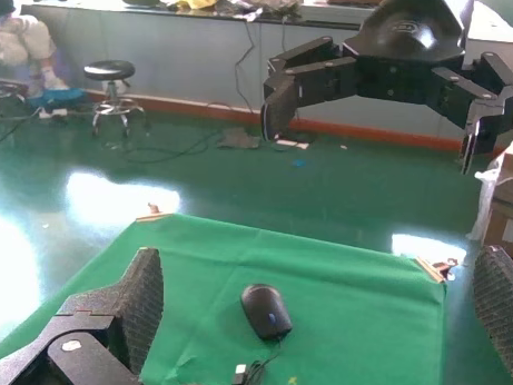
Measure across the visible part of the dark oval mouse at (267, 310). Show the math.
Physical span ≈ 5.4 cm
Opposite edges: (249, 320), (283, 302)
Span in pixels = sqrt((283 - 249)^2 + (320 - 302)^2) = 38 px
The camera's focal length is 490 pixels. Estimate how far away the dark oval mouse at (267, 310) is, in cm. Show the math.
Depth = focal length * physical span / span in pixels = 490 * 5.4 / 38 = 69.6 cm
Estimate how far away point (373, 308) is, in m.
0.722
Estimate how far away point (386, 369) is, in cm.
63.0
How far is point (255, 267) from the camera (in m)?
0.789
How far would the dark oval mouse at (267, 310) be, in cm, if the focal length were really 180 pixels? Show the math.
Depth = focal length * physical span / span in pixels = 180 * 5.4 / 38 = 25.6 cm
